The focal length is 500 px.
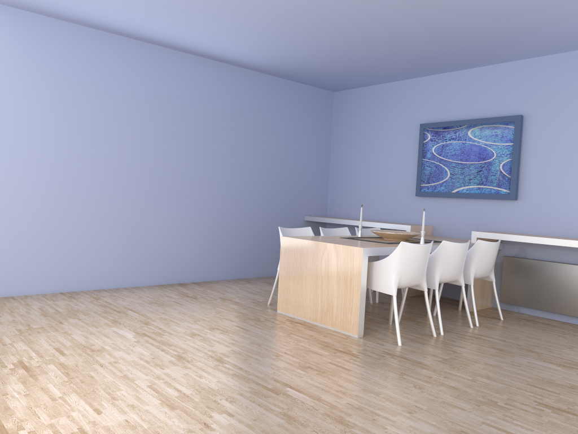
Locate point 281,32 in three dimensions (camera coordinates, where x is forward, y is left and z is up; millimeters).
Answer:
(4911, 69, 1808)

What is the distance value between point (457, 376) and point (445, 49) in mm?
3408

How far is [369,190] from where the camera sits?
6.91 meters

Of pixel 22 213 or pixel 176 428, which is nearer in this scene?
pixel 176 428

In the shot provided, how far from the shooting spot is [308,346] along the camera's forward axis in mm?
3682

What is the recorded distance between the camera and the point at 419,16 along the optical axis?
169 inches

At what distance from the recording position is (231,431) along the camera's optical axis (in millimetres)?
2280

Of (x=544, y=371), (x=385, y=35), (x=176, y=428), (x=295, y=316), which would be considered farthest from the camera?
(x=385, y=35)

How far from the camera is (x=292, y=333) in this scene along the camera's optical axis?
400 centimetres

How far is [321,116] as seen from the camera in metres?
7.32

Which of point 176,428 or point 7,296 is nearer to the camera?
point 176,428

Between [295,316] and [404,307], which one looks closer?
[295,316]

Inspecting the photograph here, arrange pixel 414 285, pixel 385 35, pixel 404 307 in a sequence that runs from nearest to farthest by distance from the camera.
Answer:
pixel 414 285 → pixel 385 35 → pixel 404 307

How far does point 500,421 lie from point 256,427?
4.11 ft

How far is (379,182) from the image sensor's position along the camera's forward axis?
6784mm

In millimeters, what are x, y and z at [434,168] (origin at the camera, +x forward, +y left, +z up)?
(6068, -1769, 592)

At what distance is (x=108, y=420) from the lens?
232cm

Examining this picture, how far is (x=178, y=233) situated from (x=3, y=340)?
8.67 feet

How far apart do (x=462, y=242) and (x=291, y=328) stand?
222 centimetres

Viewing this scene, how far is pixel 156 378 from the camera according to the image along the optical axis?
2880 mm

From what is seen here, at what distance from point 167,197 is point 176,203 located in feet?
0.47

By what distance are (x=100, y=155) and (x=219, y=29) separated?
5.89ft

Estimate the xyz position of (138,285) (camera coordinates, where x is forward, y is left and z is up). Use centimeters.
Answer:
(561, 169, -76)
